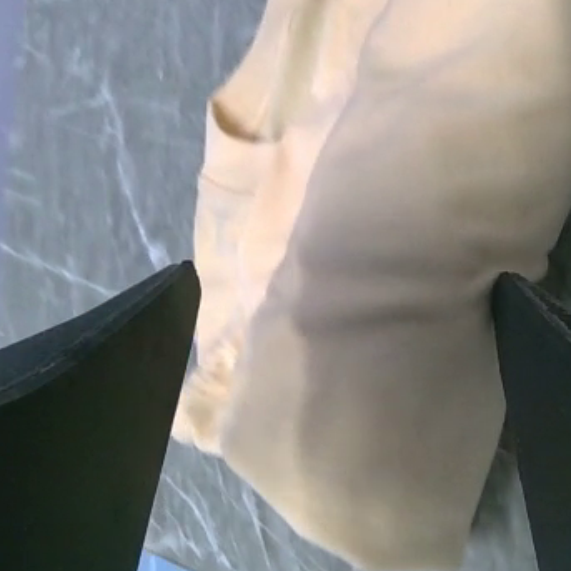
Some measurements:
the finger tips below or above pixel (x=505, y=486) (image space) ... above
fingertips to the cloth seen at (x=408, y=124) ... 4 cm
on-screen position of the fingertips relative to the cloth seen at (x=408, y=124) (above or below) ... below
